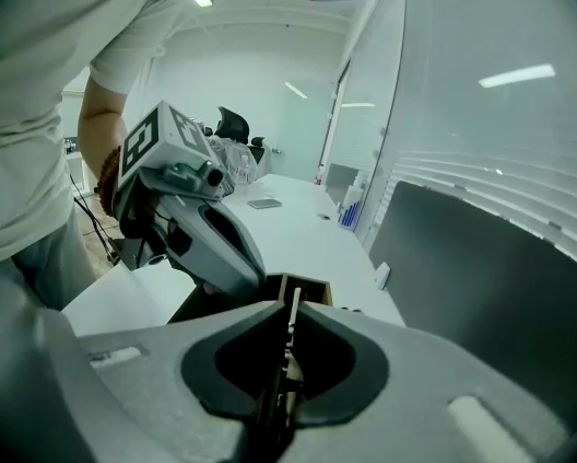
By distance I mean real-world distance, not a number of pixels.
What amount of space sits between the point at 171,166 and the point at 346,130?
1352 mm

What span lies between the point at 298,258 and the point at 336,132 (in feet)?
5.238

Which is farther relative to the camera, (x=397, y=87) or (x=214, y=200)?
(x=397, y=87)

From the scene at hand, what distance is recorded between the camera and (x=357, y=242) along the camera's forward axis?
614 mm

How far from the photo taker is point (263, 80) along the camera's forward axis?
2.228m

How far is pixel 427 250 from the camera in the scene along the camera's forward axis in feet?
0.925

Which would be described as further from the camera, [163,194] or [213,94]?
[213,94]

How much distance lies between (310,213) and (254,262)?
0.691 metres

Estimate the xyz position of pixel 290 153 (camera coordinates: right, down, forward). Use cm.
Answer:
(2.7, -136.9, 271.9)

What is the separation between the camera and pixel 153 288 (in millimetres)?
263

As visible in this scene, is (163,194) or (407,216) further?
(407,216)

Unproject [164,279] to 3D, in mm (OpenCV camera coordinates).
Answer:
(-253, 102, 289)

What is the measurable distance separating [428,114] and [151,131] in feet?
1.962

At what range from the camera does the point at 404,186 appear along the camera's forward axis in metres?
0.392

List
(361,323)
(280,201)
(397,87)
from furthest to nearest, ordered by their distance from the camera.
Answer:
(280,201), (397,87), (361,323)

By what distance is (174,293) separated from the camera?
0.882 feet

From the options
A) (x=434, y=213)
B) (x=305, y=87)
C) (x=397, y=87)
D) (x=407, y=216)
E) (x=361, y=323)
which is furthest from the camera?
(x=305, y=87)

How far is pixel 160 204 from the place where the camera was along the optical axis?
0.338ft

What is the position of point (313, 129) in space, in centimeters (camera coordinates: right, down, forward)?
(41.8, -172.2, 248.1)

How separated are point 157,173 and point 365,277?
1.582 feet

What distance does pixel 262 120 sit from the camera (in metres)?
2.537

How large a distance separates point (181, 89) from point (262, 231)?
154.77 inches

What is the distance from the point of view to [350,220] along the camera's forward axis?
69.9 centimetres
